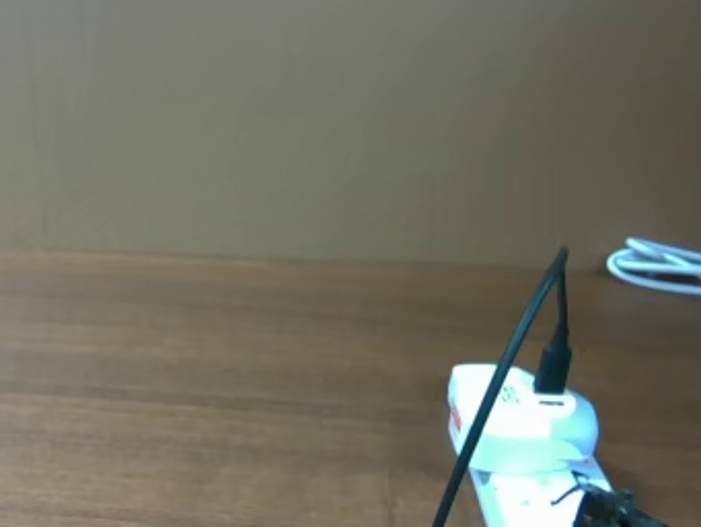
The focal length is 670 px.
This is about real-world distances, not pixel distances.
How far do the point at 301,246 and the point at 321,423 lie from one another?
0.836ft

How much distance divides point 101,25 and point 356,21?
0.700 feet

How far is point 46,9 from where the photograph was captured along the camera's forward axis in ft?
1.737

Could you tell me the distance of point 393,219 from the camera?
63.6 cm

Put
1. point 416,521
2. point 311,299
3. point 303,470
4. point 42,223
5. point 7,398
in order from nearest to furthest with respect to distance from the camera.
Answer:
point 416,521, point 303,470, point 7,398, point 311,299, point 42,223

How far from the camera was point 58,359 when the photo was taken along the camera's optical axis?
44.6 cm

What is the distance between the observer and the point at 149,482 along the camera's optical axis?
0.348m

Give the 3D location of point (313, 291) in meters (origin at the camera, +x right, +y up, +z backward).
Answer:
(-0.034, -0.024, -0.579)

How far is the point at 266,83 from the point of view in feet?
1.881

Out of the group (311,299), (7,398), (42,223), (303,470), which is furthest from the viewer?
(42,223)

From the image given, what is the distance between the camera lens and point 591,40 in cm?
58.6

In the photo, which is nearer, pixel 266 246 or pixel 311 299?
pixel 311 299

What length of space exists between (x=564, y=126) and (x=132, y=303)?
401 mm

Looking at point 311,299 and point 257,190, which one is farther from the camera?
point 257,190

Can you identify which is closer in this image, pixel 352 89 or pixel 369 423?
pixel 369 423

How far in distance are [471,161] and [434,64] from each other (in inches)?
3.67

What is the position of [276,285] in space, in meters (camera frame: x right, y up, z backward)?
(-0.067, -0.019, -0.585)

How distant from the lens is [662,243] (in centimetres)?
67.0

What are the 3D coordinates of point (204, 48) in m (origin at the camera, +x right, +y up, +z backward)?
(-0.125, 0.182, -0.556)

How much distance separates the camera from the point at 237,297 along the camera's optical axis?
0.558m

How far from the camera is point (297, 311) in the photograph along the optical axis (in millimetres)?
544

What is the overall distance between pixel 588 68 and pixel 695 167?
0.139 metres

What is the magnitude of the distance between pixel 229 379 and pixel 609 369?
0.270 meters
